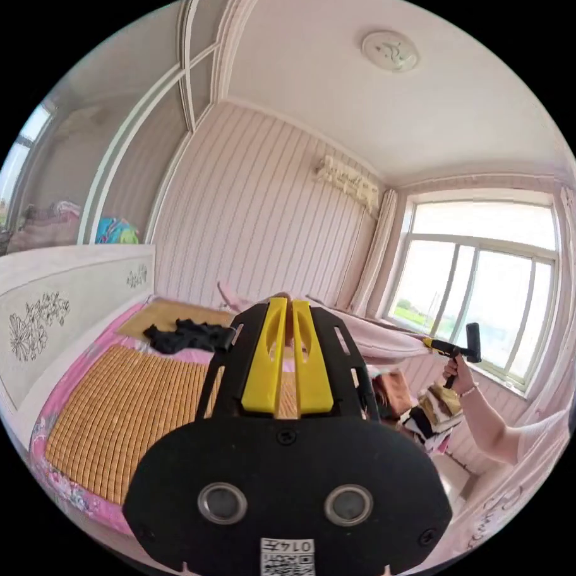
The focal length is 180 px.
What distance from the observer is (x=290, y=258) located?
222.2 centimetres

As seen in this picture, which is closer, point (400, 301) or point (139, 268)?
point (139, 268)

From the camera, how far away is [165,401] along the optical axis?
586 mm

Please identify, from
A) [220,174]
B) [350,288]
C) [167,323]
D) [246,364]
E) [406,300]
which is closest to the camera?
[246,364]

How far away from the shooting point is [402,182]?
2258 millimetres

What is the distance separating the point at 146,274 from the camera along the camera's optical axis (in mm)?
1452

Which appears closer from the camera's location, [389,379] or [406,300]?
[389,379]

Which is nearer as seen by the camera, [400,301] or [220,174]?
[220,174]

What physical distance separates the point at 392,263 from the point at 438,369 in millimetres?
1541

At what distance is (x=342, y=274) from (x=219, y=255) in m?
1.69

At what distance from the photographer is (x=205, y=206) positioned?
5.767 ft

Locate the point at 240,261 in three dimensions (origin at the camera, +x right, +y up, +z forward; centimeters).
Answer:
(-54.7, 31.4, 202.6)

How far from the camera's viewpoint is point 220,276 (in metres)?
1.97

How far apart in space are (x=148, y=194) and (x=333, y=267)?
97.99 inches

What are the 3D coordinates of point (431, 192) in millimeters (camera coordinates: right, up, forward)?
(2003, 1389, 1823)

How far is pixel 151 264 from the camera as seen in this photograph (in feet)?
5.13

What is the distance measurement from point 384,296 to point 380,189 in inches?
69.67

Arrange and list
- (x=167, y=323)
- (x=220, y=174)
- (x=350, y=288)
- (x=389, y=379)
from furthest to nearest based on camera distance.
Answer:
(x=350, y=288) → (x=220, y=174) → (x=167, y=323) → (x=389, y=379)

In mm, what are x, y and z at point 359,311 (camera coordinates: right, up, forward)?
(1033, -325, 2429)

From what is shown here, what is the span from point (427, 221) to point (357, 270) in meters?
1.39

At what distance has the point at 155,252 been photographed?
1655mm

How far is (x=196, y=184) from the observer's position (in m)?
1.66

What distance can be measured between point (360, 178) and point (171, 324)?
2.80m
